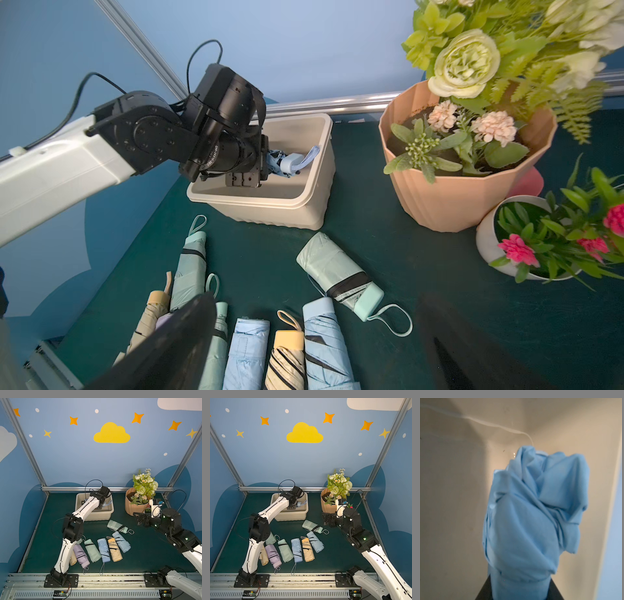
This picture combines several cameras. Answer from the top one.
What's the approach distance from the fingertips to the folded blue umbrella @ (x=291, y=162)? Reply in plain English.
30.9 cm more.

fingertips to the ribbed peach flower pot @ (x=456, y=199) under 60 cm?
yes

If the end effector travels 30 cm straight along where it's pointed, does it stop short of the small white pot @ (x=487, y=241)?
no

Is the folded blue umbrella @ (x=291, y=162) positioned to the left or right of the gripper in this frame? Reply in plain English.
Hmm, left.

How far does the mint umbrella @ (x=338, y=275) sit to either side of the jaws? Reply in plain English.
Roughly 4.4 cm to the right for the mint umbrella @ (x=338, y=275).

The gripper needs to line up with the small white pot @ (x=487, y=241); what side-to-side move does that take? Reply in plain English.
My estimate is 24.3 cm to the right.

Would a 10 cm advance of the TCP along its approach vector fall short of the mint umbrella @ (x=338, y=275)?
yes

How far to the side of the end effector does the cream-beige storage box @ (x=270, y=206) lie? Reply in plain English.
My estimate is 7.5 cm to the left.

